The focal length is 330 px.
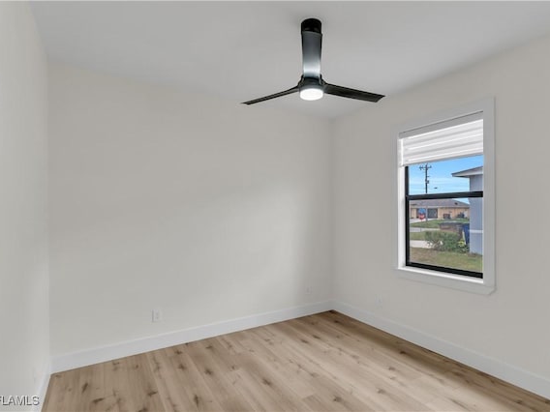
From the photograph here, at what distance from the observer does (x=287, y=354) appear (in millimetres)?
3084

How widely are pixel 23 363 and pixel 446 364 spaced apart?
123 inches

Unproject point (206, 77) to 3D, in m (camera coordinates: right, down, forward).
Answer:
(-0.64, -1.20, 3.08)

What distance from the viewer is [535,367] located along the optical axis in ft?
7.85

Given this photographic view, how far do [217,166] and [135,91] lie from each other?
106cm

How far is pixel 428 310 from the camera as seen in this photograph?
3.18 metres

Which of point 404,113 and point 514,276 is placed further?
point 404,113

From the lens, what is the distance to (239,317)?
12.2ft

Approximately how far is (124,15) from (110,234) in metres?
1.81

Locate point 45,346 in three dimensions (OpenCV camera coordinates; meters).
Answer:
(-1.79, 1.10, 2.60)

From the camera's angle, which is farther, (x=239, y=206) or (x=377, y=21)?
(x=239, y=206)

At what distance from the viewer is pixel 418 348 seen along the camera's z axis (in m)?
3.17

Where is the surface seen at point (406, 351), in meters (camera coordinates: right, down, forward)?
(1.25, 1.39, 3.10)

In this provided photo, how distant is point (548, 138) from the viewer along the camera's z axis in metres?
2.33

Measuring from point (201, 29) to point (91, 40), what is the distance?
85 centimetres

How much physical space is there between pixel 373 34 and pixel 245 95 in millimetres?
1570

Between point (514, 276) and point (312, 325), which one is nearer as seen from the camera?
point (514, 276)

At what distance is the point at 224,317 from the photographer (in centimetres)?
361

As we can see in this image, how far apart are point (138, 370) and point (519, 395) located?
9.74ft

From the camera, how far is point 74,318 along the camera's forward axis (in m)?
2.86

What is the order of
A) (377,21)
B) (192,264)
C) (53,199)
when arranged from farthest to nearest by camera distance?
(192,264) > (53,199) > (377,21)

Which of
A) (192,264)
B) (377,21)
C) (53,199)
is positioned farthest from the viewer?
(192,264)

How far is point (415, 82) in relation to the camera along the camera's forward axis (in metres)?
3.16
